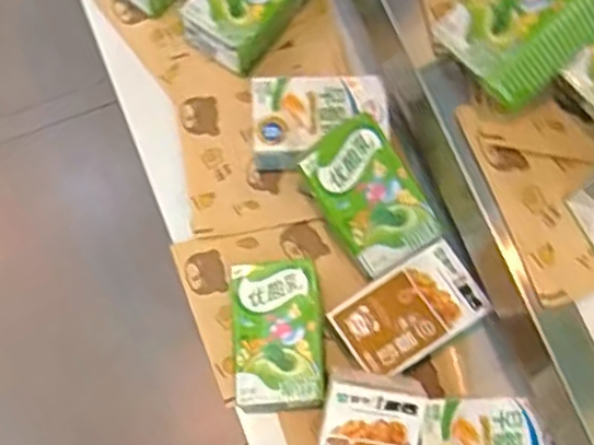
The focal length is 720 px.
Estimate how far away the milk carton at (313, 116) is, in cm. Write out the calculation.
Endpoints: (251, 124), (391, 124)
Physical span ≈ 11.3 cm
Span in pixels = 391 - 251 = 140 px
Depth = focal length · physical span / span in pixels = 720 · 11.3 / 140 = 58.1 cm
